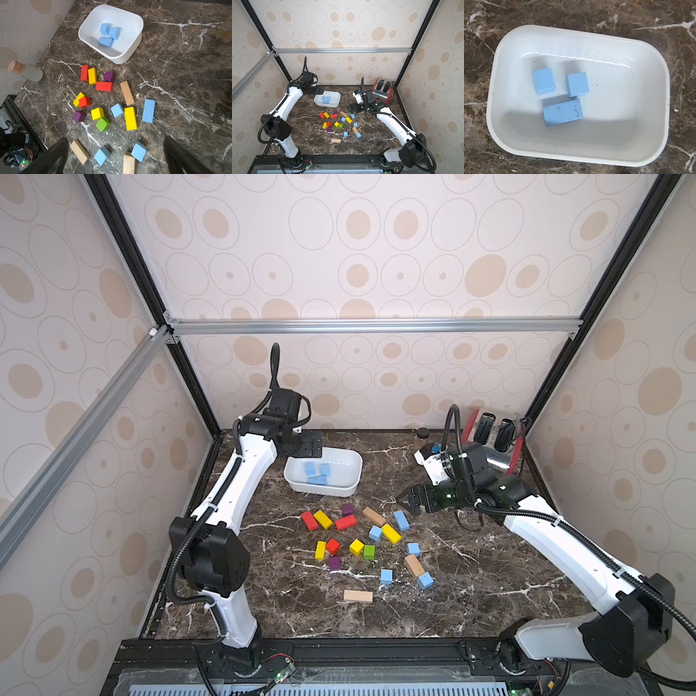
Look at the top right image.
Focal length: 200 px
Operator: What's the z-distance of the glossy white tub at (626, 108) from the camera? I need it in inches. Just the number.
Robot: 13.4
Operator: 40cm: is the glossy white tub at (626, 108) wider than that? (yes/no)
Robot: No
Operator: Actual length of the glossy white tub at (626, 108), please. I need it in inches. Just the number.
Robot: 9.7
